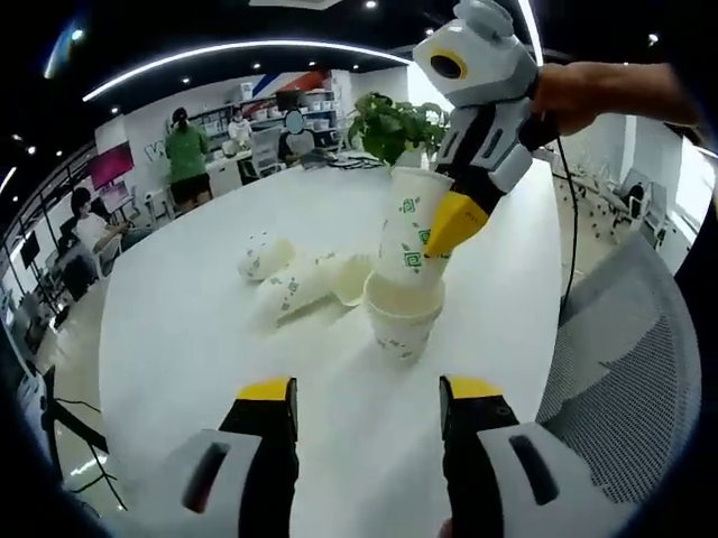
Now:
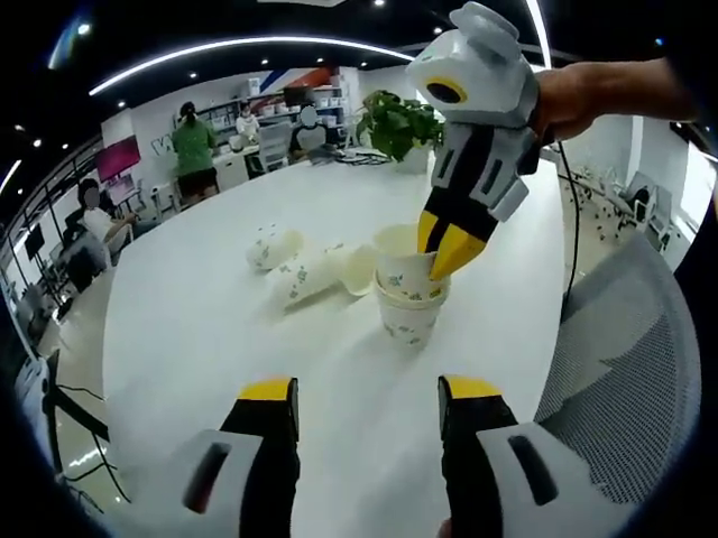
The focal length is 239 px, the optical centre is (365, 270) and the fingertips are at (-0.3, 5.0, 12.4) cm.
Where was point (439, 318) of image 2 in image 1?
[432, 332]
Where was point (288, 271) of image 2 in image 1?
[279, 283]
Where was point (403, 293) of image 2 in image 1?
[395, 305]
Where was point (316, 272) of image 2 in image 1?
[307, 283]
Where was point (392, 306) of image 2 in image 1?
[384, 321]
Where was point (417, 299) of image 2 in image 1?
[410, 313]
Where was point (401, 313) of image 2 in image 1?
[393, 328]
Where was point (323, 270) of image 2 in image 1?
[315, 281]
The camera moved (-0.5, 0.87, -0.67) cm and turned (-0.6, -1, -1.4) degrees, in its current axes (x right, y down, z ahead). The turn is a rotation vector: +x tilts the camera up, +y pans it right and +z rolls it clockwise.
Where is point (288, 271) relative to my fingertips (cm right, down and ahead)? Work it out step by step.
Same point in image 1: (279, 283)
Lens distortion: small
Without the rotation = (279, 283) rotated by (0.6, 1, 1.4) degrees = (283, 278)
Shift in y = 278 - 271 = 7 px, too small to triangulate
Depth ≈ 30.0 cm
Right of the camera ≈ -9.9 cm
Down from the camera ≈ 0.2 cm
From the fingertips = (right, down, depth) - fingertips = (-9.9, 0.2, 30.0) - (-0.3, 5.0, 12.4) = (-9.6, -4.8, 17.6) cm
If I closed now, would that point be between the fingertips? no
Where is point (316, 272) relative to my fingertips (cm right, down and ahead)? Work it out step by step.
Same point in image 1: (307, 283)
Lens distortion: small
Without the rotation = (307, 283) rotated by (0.6, 1, 1.4) degrees = (311, 279)
Shift in y = 279 - 272 = 7 px, too small to triangulate
Depth ≈ 30.7 cm
Right of the camera = (x - centre x) · depth / focal length = (316 - 365) · 30.7 / 239 = -6.3 cm
Down from the camera = (y - centre y) · depth / focal length = (272 - 270) · 30.7 / 239 = 0.3 cm
From the fingertips = (right, down, depth) - fingertips = (-6.3, 0.3, 30.7) - (-0.3, 5.0, 12.4) = (-6.0, -4.7, 18.3) cm
If I closed now, would that point be between the fingertips? no
